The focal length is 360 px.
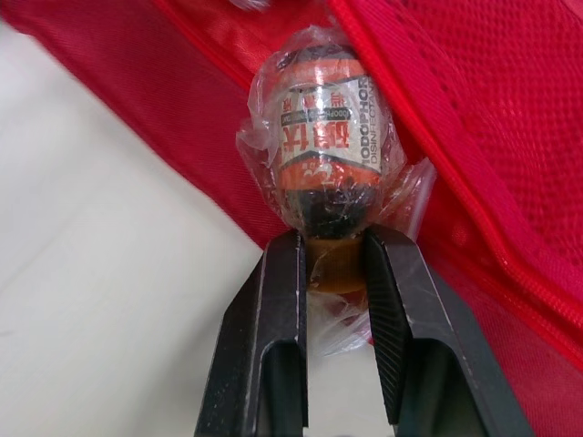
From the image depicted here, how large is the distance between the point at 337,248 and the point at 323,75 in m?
0.042

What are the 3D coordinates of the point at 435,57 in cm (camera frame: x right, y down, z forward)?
(4.2, -4.8, 10.4)

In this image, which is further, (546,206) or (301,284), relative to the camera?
(546,206)

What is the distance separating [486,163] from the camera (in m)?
0.104

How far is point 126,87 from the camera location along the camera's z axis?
10.4 cm

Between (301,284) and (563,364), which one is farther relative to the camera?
(563,364)

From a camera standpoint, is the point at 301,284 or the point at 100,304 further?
the point at 100,304

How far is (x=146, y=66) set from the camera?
10.6 cm

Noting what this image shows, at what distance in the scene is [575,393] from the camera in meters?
0.094

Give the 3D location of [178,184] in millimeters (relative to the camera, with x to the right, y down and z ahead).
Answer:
(-35, -10, 107)

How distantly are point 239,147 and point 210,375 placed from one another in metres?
0.059

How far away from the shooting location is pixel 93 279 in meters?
0.098

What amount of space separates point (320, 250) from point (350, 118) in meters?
0.032

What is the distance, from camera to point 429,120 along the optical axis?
9.5cm

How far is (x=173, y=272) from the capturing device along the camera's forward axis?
0.102 m

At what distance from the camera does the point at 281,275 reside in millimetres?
71

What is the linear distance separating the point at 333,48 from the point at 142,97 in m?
0.058

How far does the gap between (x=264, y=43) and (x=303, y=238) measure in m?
0.065

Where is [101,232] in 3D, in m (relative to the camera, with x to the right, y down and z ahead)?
(-0.055, 0.004, 0.101)

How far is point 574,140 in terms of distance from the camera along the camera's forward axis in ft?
0.373

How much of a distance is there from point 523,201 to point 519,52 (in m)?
0.053
